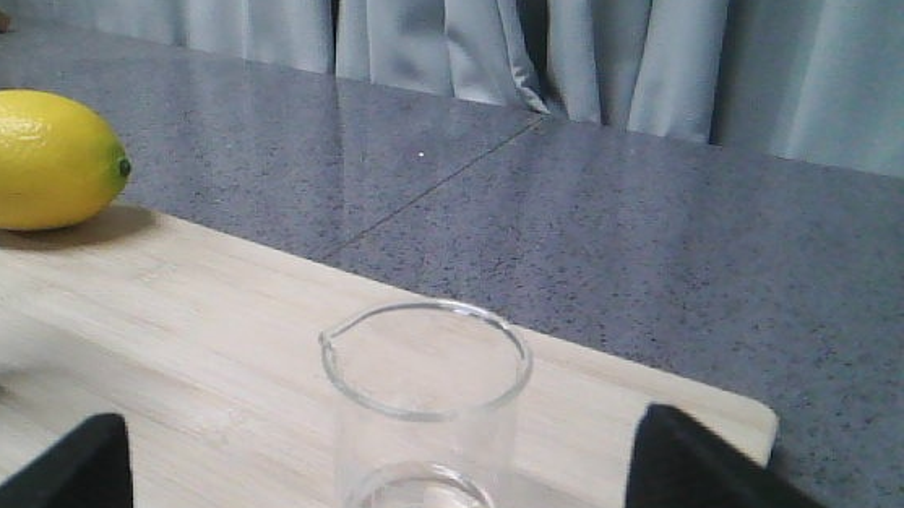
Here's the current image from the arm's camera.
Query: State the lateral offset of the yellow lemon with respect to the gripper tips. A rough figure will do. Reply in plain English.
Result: 15 centimeters to the left.
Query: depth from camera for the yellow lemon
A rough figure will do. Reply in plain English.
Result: I'd estimate 34 centimeters.
